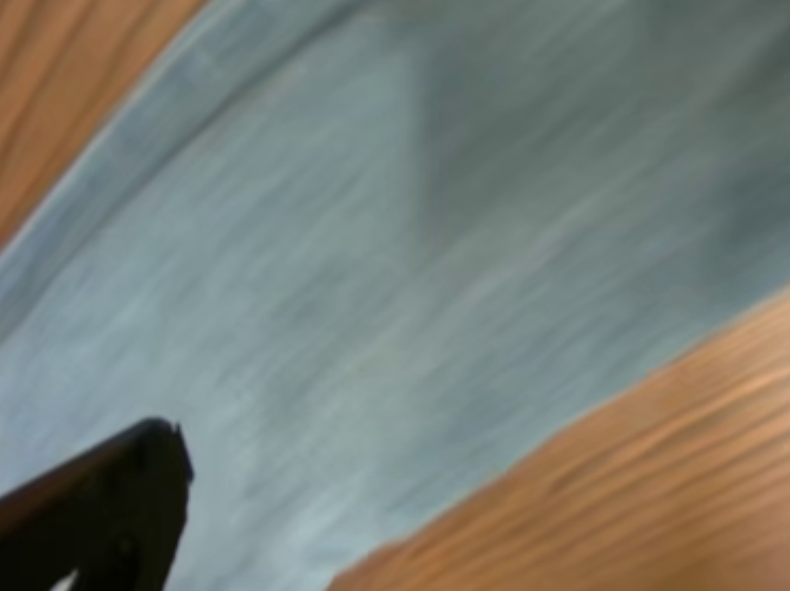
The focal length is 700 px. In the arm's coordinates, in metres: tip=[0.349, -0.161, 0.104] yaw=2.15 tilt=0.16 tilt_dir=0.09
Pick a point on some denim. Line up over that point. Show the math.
Denim: at (589, 70)
Where the gripper would land: (533, 109)
Error right in the picture: about 0.014 m
Error up in the picture: about 0.011 m
Picture right, in the arm's axes = (cos(yaw), sin(yaw)) = (cos(2.15), sin(2.15)) = (-0.547, 0.837)
Picture up, in the arm's axes = (-sin(yaw), cos(yaw)) = (-0.837, -0.547)
Move = error right * picture right + error up * picture up = 0.014 * (-0.547, 0.837) + 0.011 * (-0.837, -0.547) = (-0.017, 0.006) m
Goal = tip + move = (0.349, -0.161) + (-0.017, 0.006) = (0.332, -0.155) m
Length of the move = sqrt((-0.017)^2 + 0.006^2) = 0.018 m
Lined up before the move (within 0.02 m)? 0.018 < 0.02, so yes
